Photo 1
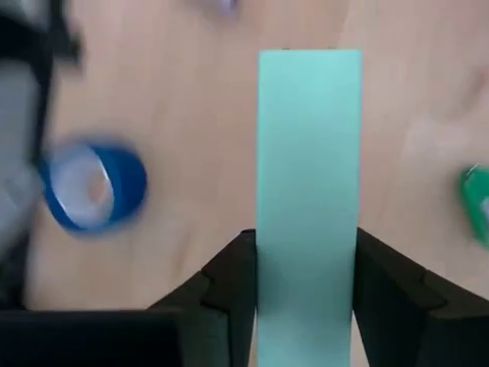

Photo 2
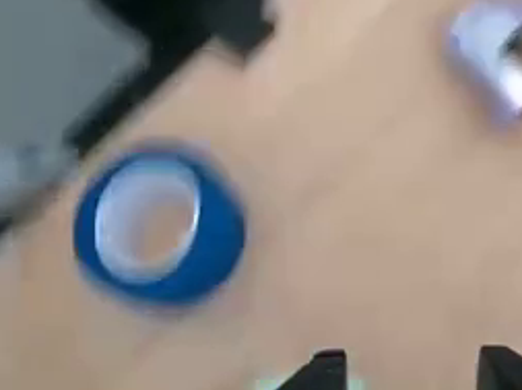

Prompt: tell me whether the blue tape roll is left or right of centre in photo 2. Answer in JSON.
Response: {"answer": "left"}

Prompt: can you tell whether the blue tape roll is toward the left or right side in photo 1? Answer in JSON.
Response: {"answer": "left"}

